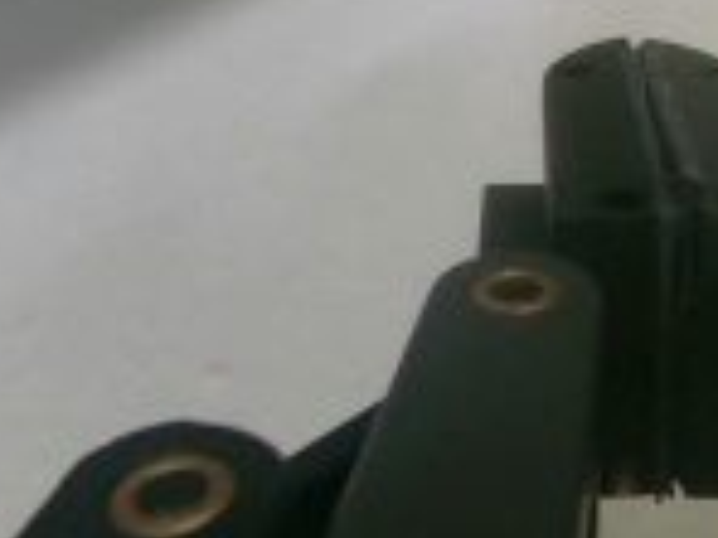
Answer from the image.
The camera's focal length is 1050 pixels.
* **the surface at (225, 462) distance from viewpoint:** 6.8 cm.
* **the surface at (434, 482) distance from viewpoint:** 6.1 cm.
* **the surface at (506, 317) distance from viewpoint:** 7.5 cm.
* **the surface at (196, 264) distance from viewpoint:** 15.4 cm.
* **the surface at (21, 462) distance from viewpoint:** 14.4 cm.
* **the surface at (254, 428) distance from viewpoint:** 14.5 cm.
